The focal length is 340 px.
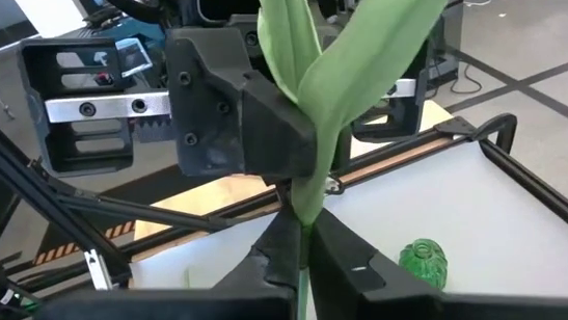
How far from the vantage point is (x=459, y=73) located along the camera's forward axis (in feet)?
7.651

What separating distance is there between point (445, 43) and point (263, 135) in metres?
2.432

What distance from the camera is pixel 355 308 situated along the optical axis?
6.1cm

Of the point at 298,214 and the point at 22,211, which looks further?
the point at 22,211

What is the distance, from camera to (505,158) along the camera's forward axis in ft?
1.986

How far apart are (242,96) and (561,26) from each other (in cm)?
321.3

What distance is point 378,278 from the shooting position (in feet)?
0.204

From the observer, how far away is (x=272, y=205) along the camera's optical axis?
0.663 metres

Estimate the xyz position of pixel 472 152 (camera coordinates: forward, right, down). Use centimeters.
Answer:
(63.8, 35.6, -1.5)

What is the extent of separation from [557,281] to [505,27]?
2.820m

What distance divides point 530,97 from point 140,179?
2.465 metres

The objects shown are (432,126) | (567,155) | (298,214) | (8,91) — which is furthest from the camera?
(8,91)

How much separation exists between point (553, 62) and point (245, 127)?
274.3 centimetres

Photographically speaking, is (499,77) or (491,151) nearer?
(491,151)

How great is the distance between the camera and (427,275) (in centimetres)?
45.3

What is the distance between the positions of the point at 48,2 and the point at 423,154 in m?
4.845

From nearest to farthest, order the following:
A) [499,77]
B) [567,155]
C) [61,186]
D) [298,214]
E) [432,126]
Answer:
[298,214] < [61,186] < [432,126] < [567,155] < [499,77]

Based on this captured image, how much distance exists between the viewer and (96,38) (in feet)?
0.430

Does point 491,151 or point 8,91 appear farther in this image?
point 8,91

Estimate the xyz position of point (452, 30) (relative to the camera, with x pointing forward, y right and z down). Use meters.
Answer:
(2.115, 1.051, -0.809)

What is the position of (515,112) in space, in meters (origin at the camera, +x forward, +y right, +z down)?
(1.906, 1.301, -0.266)

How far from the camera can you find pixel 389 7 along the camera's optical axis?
0.206 feet

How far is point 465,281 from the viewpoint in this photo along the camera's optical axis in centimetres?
47.9
